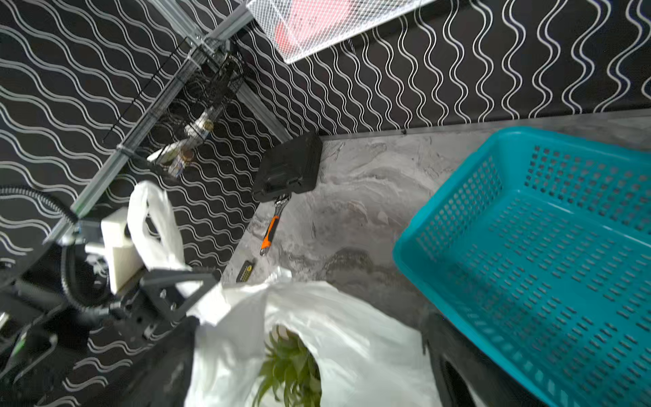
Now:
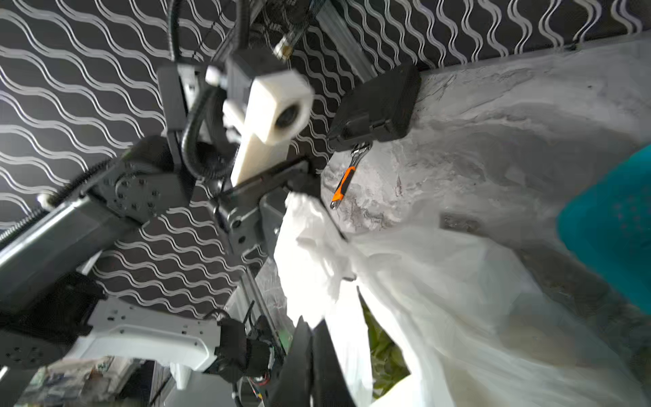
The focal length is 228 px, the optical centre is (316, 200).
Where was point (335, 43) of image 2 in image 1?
[252, 111]
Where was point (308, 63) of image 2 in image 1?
[229, 129]
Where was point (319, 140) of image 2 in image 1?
[245, 192]
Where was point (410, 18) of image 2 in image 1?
[308, 101]
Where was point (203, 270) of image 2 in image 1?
[124, 345]
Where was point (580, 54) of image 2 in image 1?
[407, 137]
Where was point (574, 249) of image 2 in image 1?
[399, 268]
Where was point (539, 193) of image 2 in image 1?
[395, 229]
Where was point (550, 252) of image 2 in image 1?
hidden
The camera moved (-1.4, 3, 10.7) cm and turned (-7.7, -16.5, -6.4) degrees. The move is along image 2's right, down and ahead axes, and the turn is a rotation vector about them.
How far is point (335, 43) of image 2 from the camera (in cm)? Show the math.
In image 1: (252, 111)
Lens distortion: small, but non-square pixels can throw off triangulation
Estimated depth ~ 70.1 cm
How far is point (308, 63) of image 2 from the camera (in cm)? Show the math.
In image 1: (229, 129)
Lens distortion: small, but non-square pixels can throw off triangulation
Estimated depth ~ 68.2 cm
